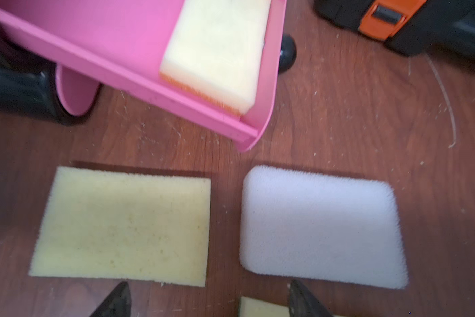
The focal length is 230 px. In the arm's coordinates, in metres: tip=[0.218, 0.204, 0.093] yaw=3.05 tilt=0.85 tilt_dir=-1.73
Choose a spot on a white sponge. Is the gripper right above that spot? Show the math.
White sponge: at (318, 224)
Where the gripper would land: (205, 282)
Error right in the picture ~ 0.085 m
Error up in the picture ~ 0.037 m
Picture right, in the arm's axes = (cos(yaw), sin(yaw)) = (cos(3.05), sin(3.05)) = (-0.996, 0.091)
Picture up, in the arm's axes = (-sin(yaw), cos(yaw)) = (-0.091, -0.996)
Move = error right * picture right + error up * picture up = 0.085 * (-0.996, 0.091) + 0.037 * (-0.091, -0.996) = (-0.088, -0.029) m
New position = tip + move = (0.218, 0.204) + (-0.088, -0.029) = (0.130, 0.175) m
Distance to move = sqrt((-0.088)**2 + (-0.029)**2) = 0.093 m
Lined up (within 0.02 m)? 0.093 >= 0.02, so no
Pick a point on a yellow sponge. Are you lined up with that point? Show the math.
Yellow sponge: at (123, 224)
Where the gripper would land: (205, 282)
Error right in the picture ~ -0.061 m
Error up in the picture ~ 0.036 m
Picture right, in the arm's axes = (cos(yaw), sin(yaw)) = (cos(3.05), sin(3.05)) = (-0.996, 0.091)
Picture up, in the arm's axes = (-sin(yaw), cos(yaw)) = (-0.091, -0.996)
Move = error right * picture right + error up * picture up = -0.061 * (-0.996, 0.091) + 0.036 * (-0.091, -0.996) = (0.057, -0.041) m
New position = tip + move = (0.218, 0.204) + (0.057, -0.041) = (0.275, 0.163) m
Distance to move = sqrt(0.057**2 + (-0.041)**2) = 0.070 m
Lined up (within 0.02 m)? 0.070 >= 0.02, so no
